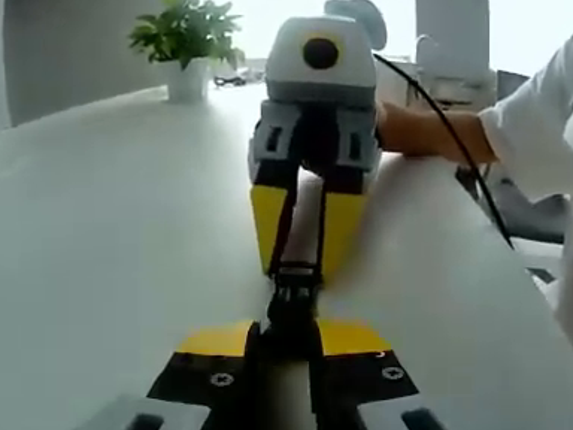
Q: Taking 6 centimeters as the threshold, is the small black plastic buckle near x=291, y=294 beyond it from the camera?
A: Yes.
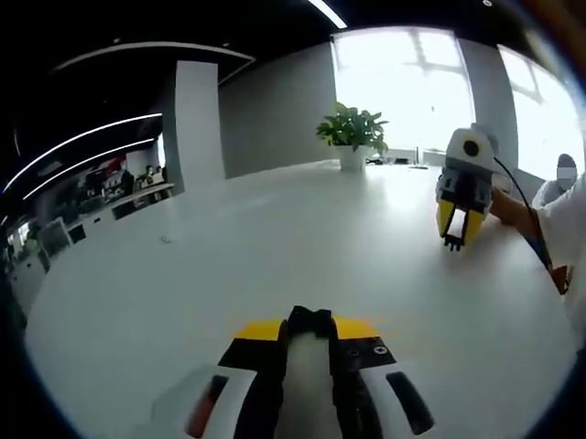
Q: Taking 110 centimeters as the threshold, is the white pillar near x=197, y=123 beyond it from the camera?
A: Yes.
